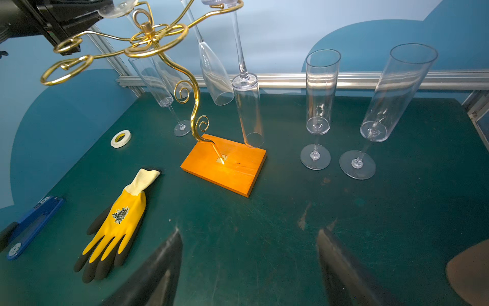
### In gripper-forward terms, how far away is the hanging flute located at (247, 111) from the tips?
A: 24 centimetres
B: 13 centimetres
C: 7 centimetres
D: 46 centimetres
A

